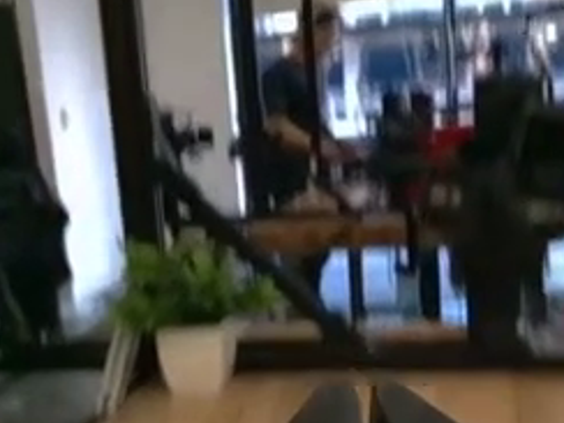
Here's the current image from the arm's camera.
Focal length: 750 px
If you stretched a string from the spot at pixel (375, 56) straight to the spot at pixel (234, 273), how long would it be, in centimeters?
About 410.9 centimeters.

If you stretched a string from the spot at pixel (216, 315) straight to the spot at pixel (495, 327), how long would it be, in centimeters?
About 28.7 centimeters.

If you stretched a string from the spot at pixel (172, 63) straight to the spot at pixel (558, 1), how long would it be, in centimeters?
About 229.9 centimeters.

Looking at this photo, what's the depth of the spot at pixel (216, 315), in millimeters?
The camera is 773 millimeters from the spot at pixel (216, 315).

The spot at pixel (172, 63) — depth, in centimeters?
That's 397.3 centimeters.

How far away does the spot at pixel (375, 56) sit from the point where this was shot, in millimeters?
Maybe 4720 millimeters.

